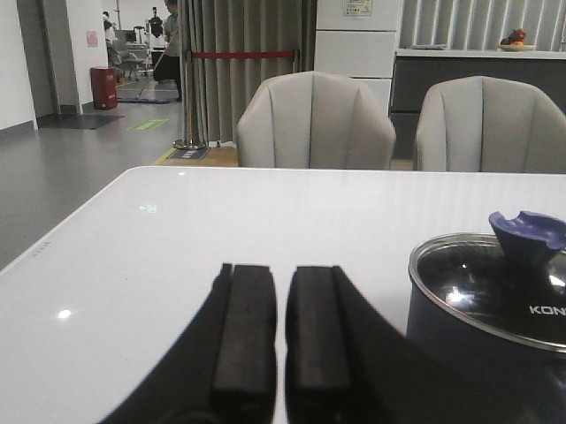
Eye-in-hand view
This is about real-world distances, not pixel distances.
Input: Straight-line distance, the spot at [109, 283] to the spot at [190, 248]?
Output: Looks like 11.5 cm.
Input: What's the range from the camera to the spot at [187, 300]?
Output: About 46.8 cm from the camera.
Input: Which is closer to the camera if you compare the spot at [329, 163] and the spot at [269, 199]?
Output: Looks like the spot at [269, 199].
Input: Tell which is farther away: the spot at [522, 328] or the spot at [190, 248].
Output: My answer is the spot at [190, 248].
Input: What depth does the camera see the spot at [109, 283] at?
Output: The spot at [109, 283] sits about 49.8 cm away.
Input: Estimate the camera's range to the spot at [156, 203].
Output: About 73.1 cm.
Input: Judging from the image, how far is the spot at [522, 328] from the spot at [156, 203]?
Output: 58.3 cm or so.
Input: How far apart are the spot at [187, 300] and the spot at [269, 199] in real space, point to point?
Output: Best guess: 32.2 cm.
